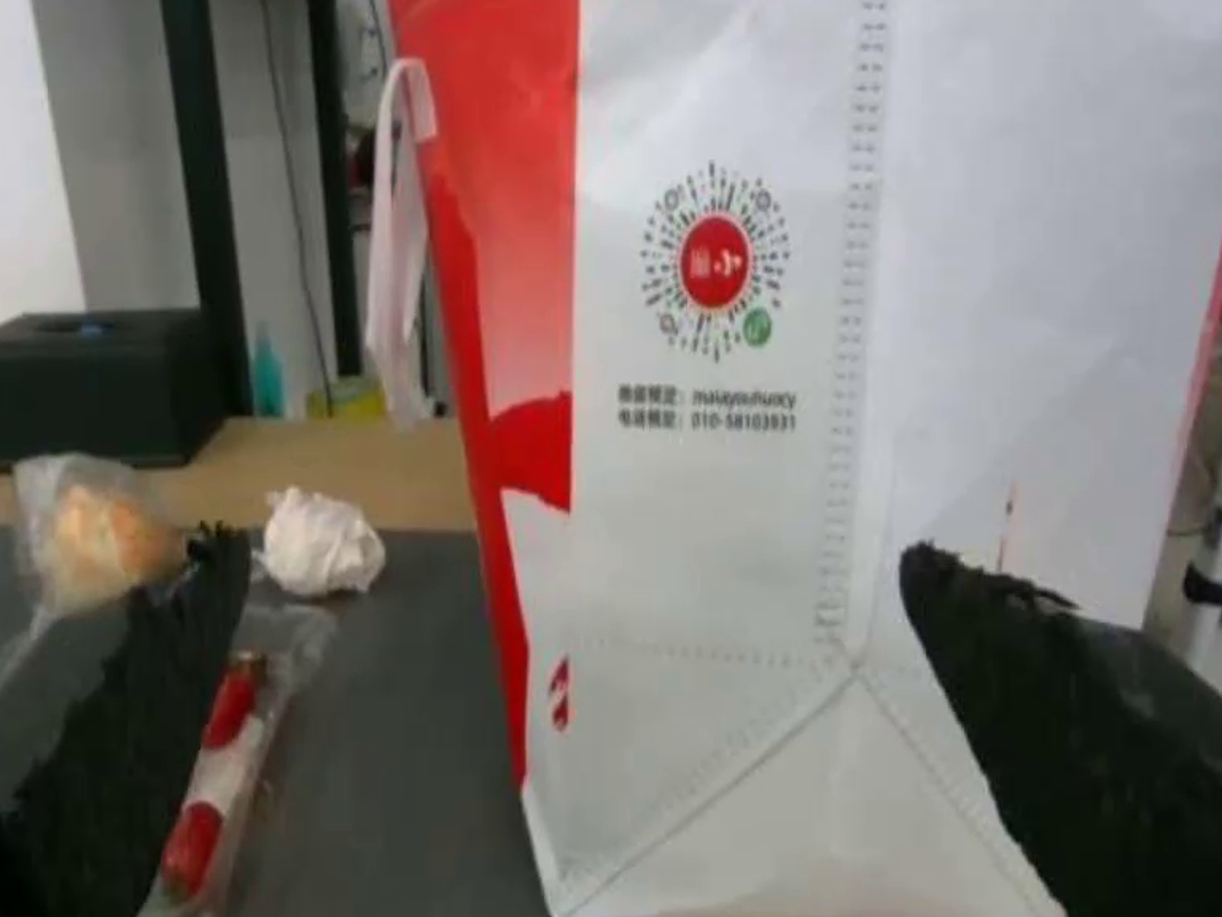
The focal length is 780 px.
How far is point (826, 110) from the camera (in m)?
0.240
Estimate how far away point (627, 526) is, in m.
0.278
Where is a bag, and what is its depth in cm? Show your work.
Location: (729, 465)
Edges: (470, 465), (1179, 465)
Apparent size = 1179 - 470 = 709 px
Actual size ~ 25.2 cm
Depth = focal length * actual size / apparent size = 780 * 25.2 / 709 = 27.7 cm
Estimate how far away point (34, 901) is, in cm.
7.5
